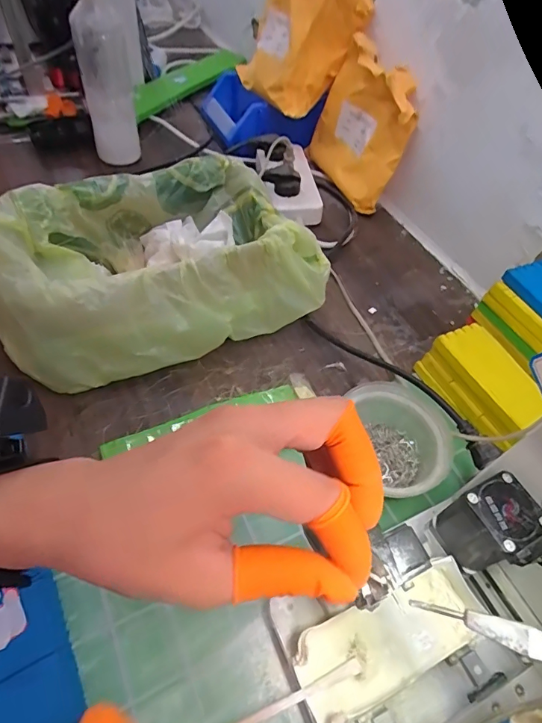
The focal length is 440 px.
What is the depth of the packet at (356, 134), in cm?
60.1
